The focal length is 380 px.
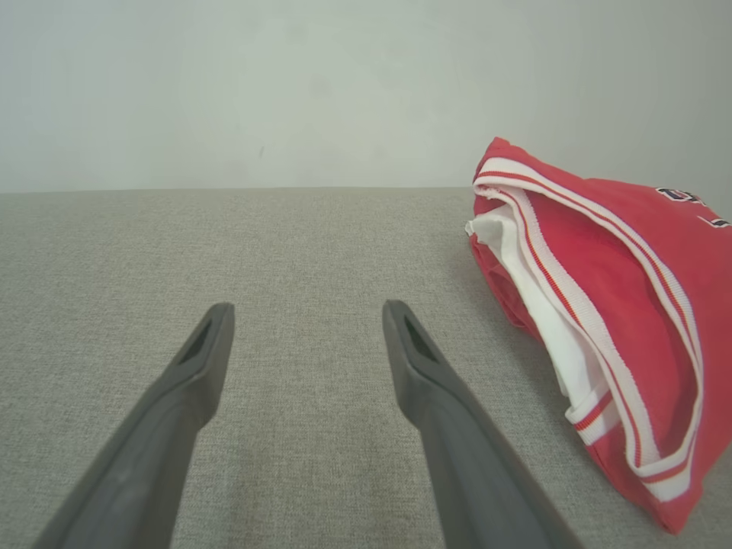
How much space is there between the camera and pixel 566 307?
0.609 feet

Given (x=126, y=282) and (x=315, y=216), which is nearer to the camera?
(x=126, y=282)

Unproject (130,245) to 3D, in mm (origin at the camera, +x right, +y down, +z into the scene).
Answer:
(-184, -23, 273)

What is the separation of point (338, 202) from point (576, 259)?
8.73 inches

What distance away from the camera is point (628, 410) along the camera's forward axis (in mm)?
162

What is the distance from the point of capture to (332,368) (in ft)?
0.638

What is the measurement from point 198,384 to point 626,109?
0.661 m

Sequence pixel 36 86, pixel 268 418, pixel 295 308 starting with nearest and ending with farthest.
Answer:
pixel 268 418 < pixel 295 308 < pixel 36 86

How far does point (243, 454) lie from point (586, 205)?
0.205m

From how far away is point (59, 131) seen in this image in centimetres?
49.5

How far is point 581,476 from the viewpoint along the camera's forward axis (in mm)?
167

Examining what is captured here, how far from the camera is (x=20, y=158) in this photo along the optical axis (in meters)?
0.508

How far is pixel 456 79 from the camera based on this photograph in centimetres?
51.4

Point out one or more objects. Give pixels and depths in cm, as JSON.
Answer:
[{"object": "garment", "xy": [610, 304], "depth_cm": 19.0}]

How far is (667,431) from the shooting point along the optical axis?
164 mm

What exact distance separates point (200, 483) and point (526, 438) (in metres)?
0.143

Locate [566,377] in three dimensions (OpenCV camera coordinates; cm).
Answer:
(8.8, 4.6, 17.6)

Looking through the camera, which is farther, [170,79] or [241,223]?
[170,79]
